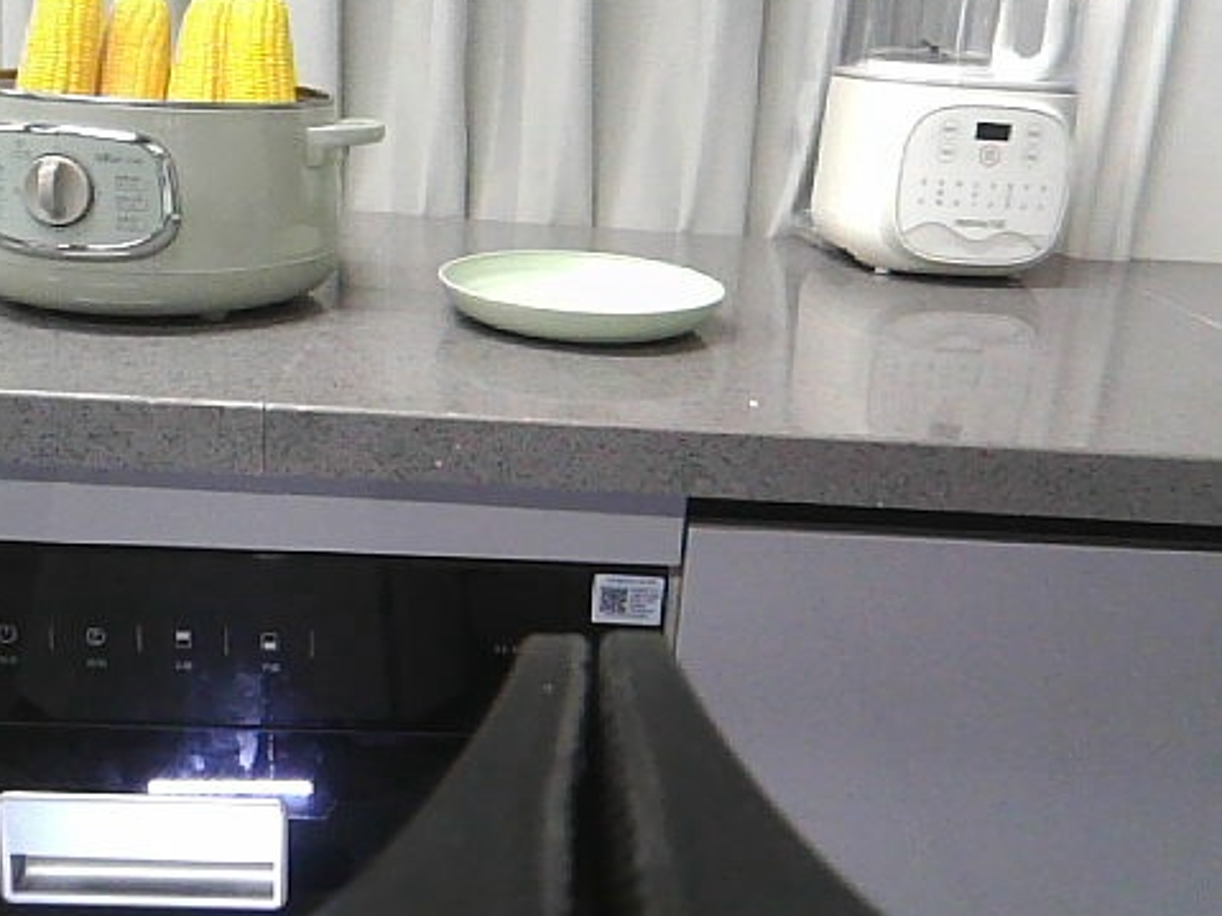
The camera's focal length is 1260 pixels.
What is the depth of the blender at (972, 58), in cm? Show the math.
Real size ≈ 21.3 cm
Edges: (838, 44), (1071, 69)
Size in pixels = √((1071 − 838)² + (69 − 44)²) = 234 px
Depth = focal length × real size ÷ size in pixels = 1260 × 21.3 ÷ 234 = 114.7 cm
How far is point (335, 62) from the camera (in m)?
1.208
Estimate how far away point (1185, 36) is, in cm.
124.5
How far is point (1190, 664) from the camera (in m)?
0.730
